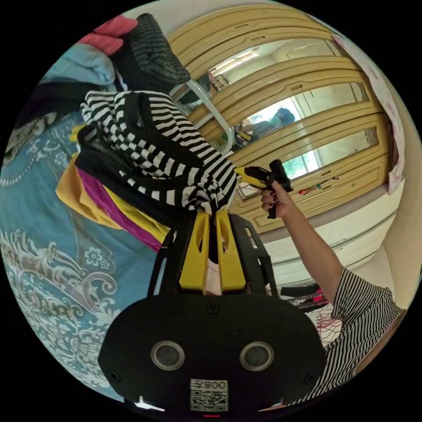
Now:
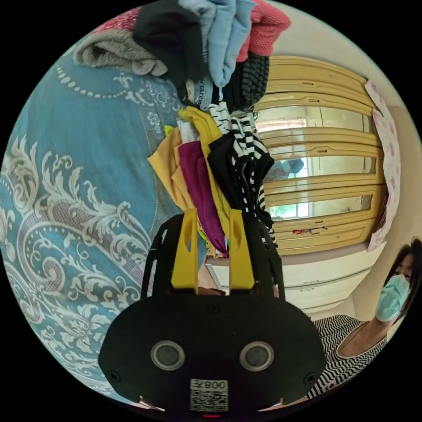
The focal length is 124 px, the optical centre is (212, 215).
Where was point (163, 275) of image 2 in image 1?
on the gripper
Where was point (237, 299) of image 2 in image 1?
on the gripper
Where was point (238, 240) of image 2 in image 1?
moved
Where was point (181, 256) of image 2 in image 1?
moved
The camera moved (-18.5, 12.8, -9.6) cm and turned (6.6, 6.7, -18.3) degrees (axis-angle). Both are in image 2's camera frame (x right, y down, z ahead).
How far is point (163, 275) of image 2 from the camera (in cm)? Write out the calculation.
Same point in image 1: it moves with the camera, so can't triangulate
Estimated depth ≈ 6.5 cm
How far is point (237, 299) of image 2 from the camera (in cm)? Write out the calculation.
Same point in image 1: it moves with the camera, so can't triangulate
Estimated depth ≈ 5.0 cm
